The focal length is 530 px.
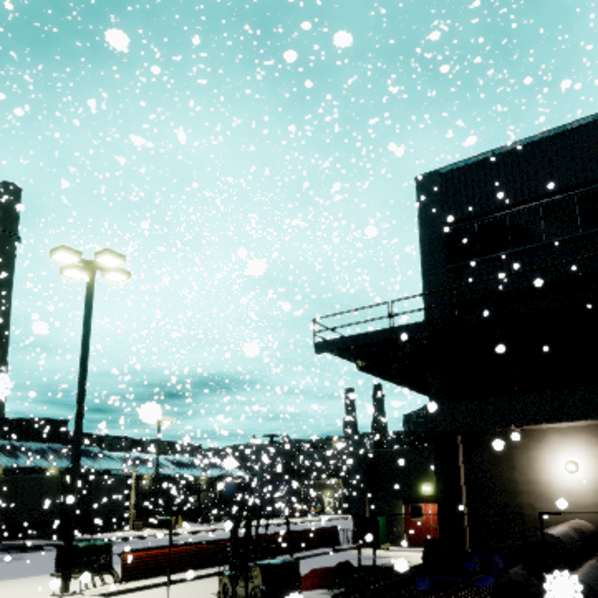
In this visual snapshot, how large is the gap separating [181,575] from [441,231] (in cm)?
1562

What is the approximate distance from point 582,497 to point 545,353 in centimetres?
473

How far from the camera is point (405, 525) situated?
25861mm

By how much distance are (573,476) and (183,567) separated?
44.2 ft

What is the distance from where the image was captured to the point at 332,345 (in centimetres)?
1824

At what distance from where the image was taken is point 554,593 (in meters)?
1.89

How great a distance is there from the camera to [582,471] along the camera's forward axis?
1526 centimetres

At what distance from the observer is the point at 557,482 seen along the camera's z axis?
1556 cm

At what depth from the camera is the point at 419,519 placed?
83.7ft

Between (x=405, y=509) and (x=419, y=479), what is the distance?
1.79 metres

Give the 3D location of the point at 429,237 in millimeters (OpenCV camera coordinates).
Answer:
(5160, -2226, 20763)

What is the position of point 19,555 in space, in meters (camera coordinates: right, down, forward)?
(-15.58, 14.52, 29.09)

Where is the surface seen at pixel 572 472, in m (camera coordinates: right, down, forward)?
(8.60, 5.47, 15.41)

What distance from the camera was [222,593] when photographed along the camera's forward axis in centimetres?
1300

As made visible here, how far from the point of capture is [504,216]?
19.6 m

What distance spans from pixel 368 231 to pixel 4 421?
4912 centimetres

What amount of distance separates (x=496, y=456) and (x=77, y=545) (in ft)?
48.2

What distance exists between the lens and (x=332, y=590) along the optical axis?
1340cm
